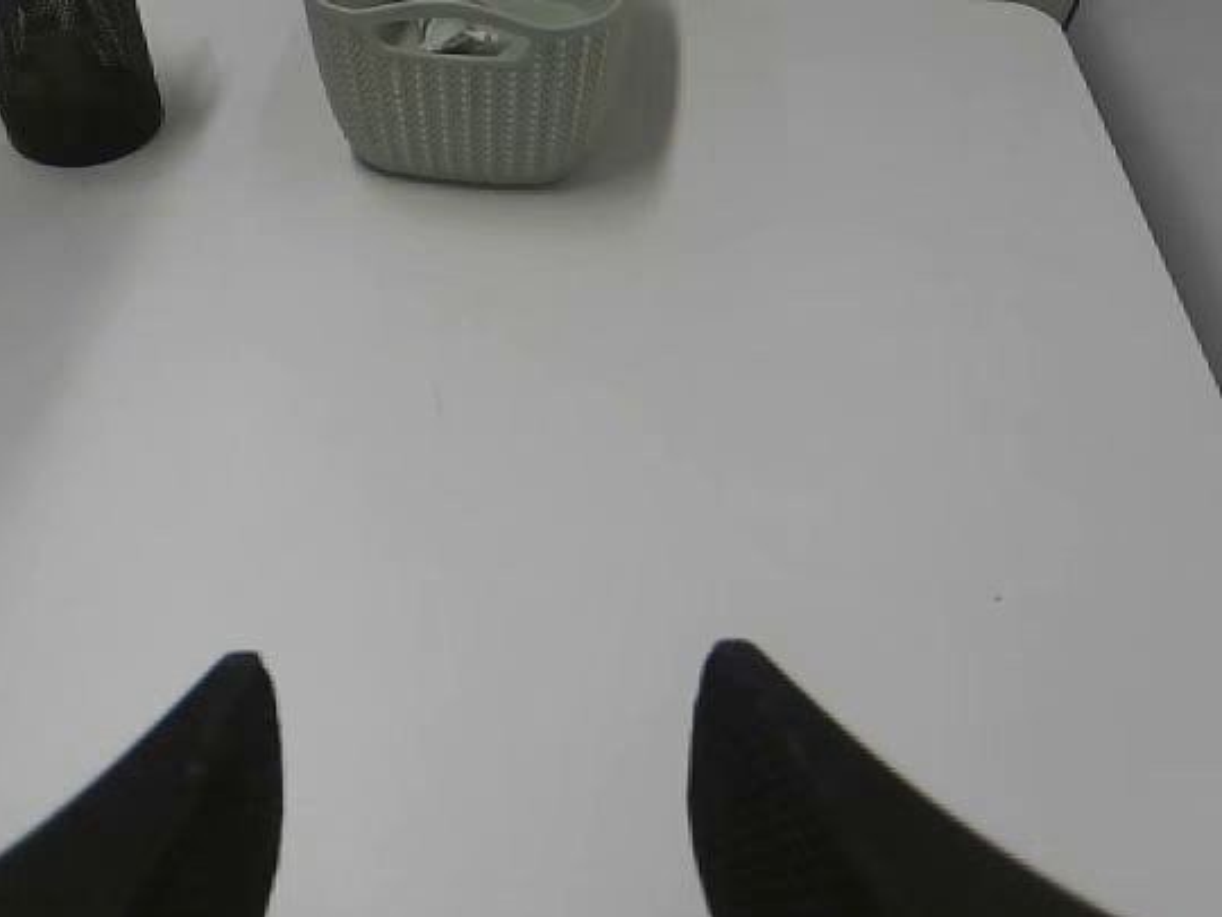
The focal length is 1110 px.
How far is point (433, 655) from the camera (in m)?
0.371
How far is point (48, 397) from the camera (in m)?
0.445
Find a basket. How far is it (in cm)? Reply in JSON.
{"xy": [510, 118], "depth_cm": 49.4}
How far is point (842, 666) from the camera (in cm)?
36.9
